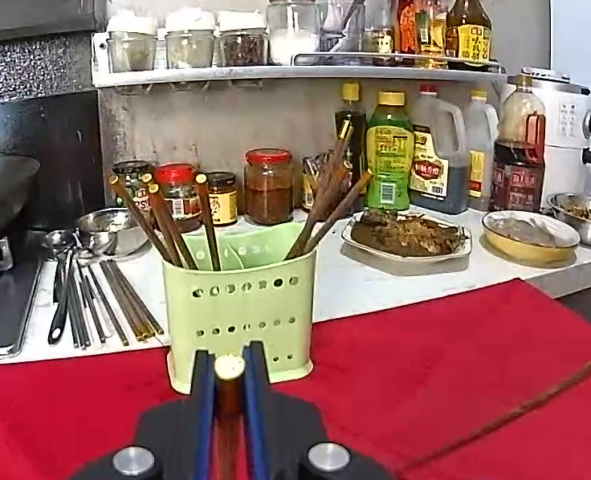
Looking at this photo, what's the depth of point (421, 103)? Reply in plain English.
Relative to the camera, point (421, 103) sits at a depth of 98.8 centimeters.
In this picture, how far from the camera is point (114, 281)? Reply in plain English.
Along the camera's viewing axis, point (114, 281) is 67.3 centimeters out.
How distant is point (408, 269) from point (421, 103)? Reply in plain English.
Point (421, 103) and point (408, 269) are 42.0 centimeters apart.
